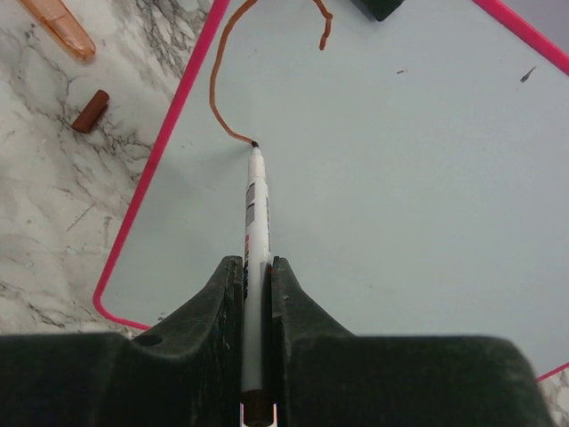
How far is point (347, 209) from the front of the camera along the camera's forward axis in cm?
23.8

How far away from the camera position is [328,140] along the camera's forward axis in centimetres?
20.8

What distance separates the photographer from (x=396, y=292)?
0.951ft

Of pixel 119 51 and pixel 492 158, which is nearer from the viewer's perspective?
pixel 492 158

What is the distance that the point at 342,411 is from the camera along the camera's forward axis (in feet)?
0.097

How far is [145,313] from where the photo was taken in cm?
28.9

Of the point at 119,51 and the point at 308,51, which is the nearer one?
the point at 308,51

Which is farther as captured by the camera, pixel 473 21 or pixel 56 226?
pixel 56 226

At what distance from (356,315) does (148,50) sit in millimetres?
304

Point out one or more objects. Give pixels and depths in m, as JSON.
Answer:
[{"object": "board", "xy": [428, 197], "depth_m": 0.235}, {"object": "white marker", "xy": [256, 214], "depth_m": 0.155}]

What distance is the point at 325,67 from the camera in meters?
0.184

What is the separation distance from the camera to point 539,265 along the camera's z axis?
0.908ft

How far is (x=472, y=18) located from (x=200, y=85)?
12.7cm

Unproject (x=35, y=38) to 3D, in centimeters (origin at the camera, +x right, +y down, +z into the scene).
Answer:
(-20.9, -14.7, 31.5)

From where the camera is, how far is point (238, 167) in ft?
0.707

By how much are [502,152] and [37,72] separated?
35.0 centimetres

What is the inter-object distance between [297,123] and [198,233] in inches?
3.74

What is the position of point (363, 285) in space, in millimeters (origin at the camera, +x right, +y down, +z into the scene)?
(57, 52, 283)
